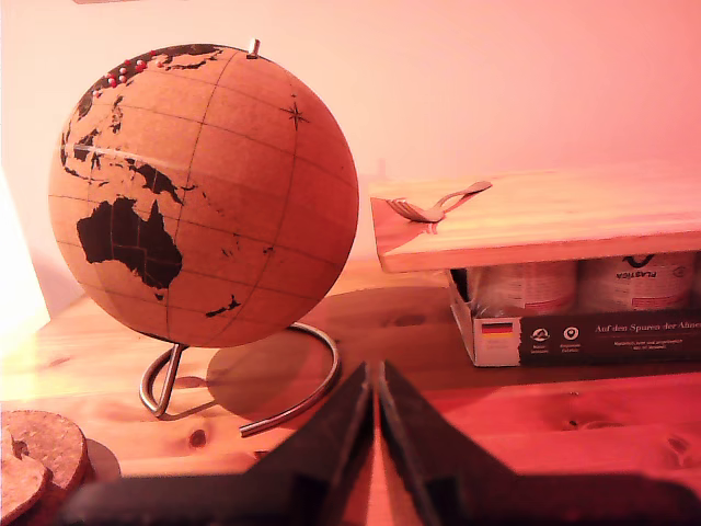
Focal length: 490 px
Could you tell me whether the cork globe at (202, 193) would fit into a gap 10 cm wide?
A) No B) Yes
A) No
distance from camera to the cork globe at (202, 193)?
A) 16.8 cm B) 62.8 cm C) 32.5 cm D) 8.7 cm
C) 32.5 cm
